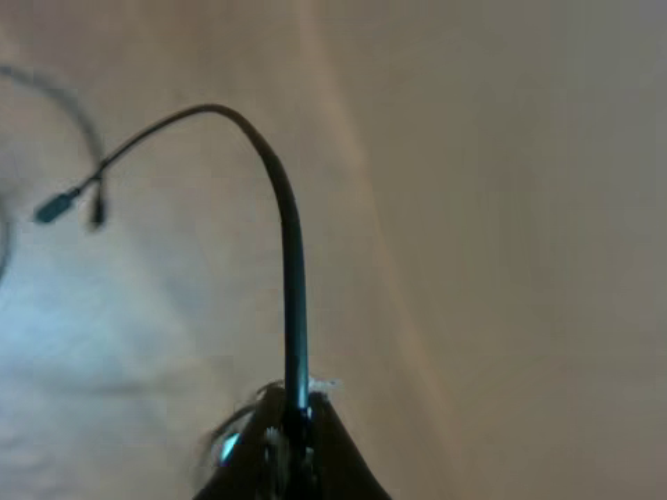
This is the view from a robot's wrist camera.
Q: Estimate the extra distance from the camera to the surface at 106,415 compared with the surface at 29,140. A rough figure will do. Tell me briefly.
A: Roughly 5 cm.
Q: Is the surface at 204,231 or is the surface at 29,129 the farther one from the camera? Tell me briefly.
A: The more distant is the surface at 204,231.
Q: What distance separates the surface at 220,132 from the camera? A rough figure will do. Tell me briefly.
A: Roughly 49 cm from the viewpoint.
Q: I want to know how far the surface at 663,227 is from the camera. A rough figure will do. Tell me briefly.
A: Around 53 cm.
Q: Along the viewing direction, how far away is the surface at 361,368? A rough figure will do. Tell me briefly.
A: 69 cm.
